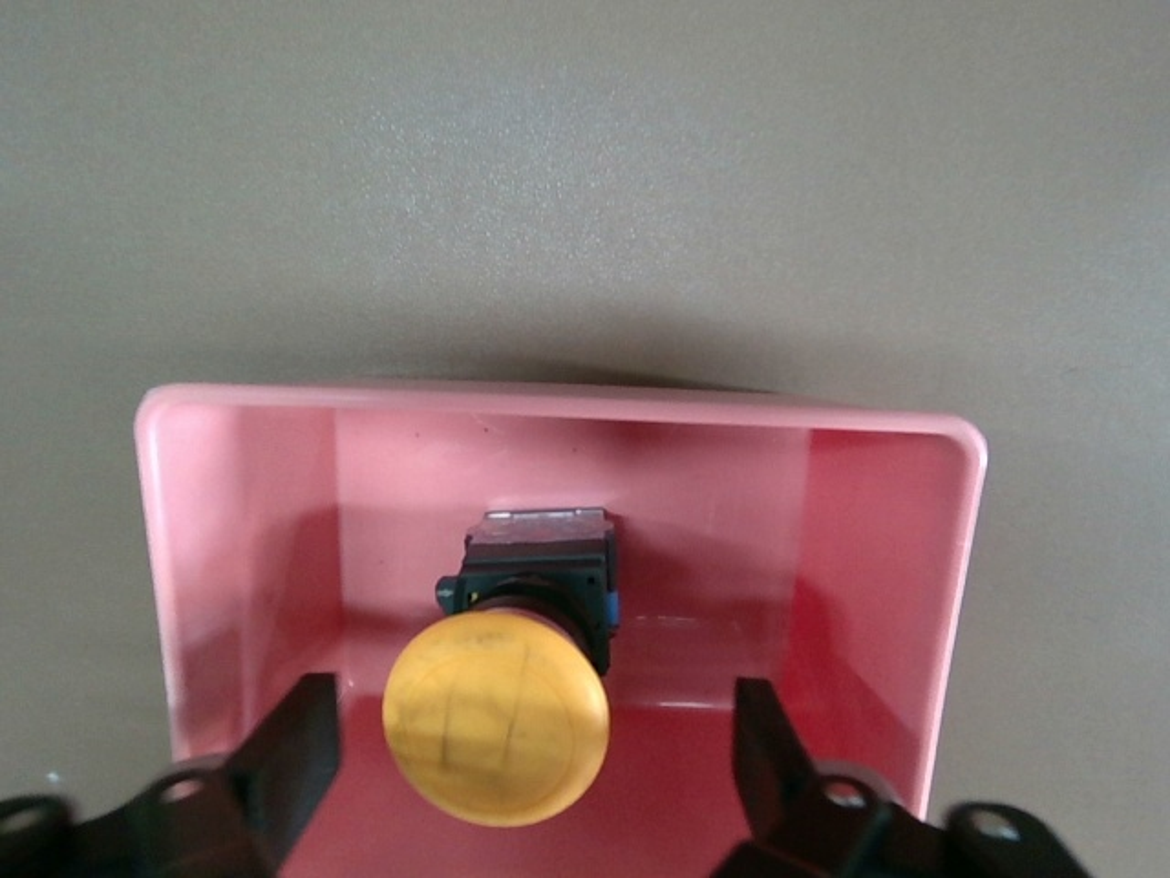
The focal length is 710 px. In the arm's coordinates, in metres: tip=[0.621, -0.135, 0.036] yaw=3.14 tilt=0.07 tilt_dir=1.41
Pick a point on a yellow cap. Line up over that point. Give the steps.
Yellow cap: at (496, 741)
Spot straight below the gripper: (542, 699)
Error right in the image ≈ -0.004 m
Error up in the image ≈ 0.020 m, after correcting for the viewing angle (in raw pixels, the point is below the landing spot)
Image right, in the arm's axes = (cos(yaw), sin(yaw)) = (cos(3.14), sin(3.14)) = (-1.000, 0.002)
Image up, in the arm's axes = (-sin(yaw), cos(yaw)) = (-0.002, -1.000)
Move = error right * image right + error up * image up = -0.004 * (-1.000, 0.002) + 0.020 * (-0.002, -1.000) = (0.004, -0.020) m
Goal = tip + move = (0.621, -0.135) + (0.004, -0.020) = (0.625, -0.155) m
Distance to move = sqrt(0.004^2 + (-0.020)^2) = 0.02040 m
Lined up to begin with (within 0.02 m)? 0.02040 >= 0.02, so no
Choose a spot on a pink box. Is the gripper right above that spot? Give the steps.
Pink box: at (240, 551)
Spot straight below the gripper: (542, 699)
Error right in the image ≈ -0.060 m
Error up in the image ≈ 0.042 m
Image right, in the arm's axes = (cos(yaw), sin(yaw)) = (cos(3.14), sin(3.14)) = (-1.000, 0.002)
Image up, in the arm's axes = (-sin(yaw), cos(yaw)) = (-0.002, -1.000)
Move = error right * image right + error up * image up = -0.060 * (-1.000, 0.002) + 0.042 * (-0.002, -1.000) = (0.060, -0.042) m
Goal = tip + move = (0.621, -0.135) + (0.060, -0.042) = (0.681, -0.177) m
Distance to move = sqrt(0.060^2 + (-0.042)^2) = 0.073 m
Lined up (within 0.02 m)? 0.073 >= 0.02, so no
